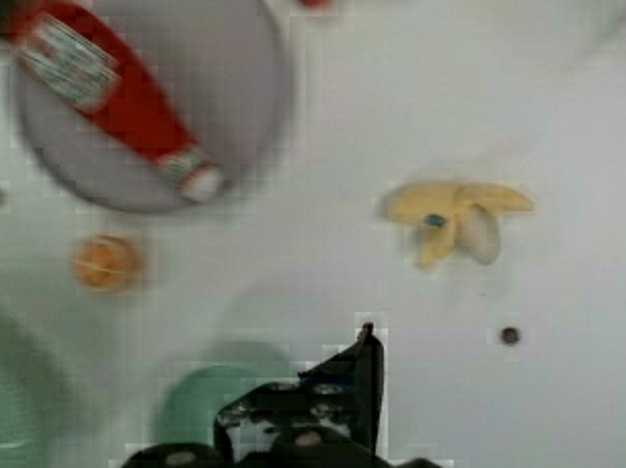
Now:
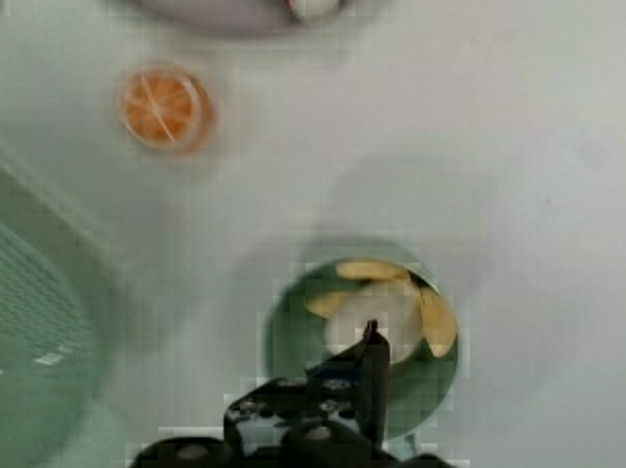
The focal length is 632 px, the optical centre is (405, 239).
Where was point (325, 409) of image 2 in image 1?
on the gripper
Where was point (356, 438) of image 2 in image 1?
on the gripper
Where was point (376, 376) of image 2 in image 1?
on the gripper
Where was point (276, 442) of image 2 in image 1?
on the gripper
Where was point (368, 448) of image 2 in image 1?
on the gripper
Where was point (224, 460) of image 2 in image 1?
on the gripper
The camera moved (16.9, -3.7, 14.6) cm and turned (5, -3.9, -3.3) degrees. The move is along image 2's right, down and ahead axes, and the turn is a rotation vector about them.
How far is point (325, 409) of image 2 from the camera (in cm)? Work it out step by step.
Match in image 1: it moves with the camera, so can't triangulate
Estimated depth ≈ 11.4 cm
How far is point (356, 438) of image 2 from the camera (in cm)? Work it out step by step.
Match in image 1: it moves with the camera, so can't triangulate
Estimated depth ≈ 10.2 cm
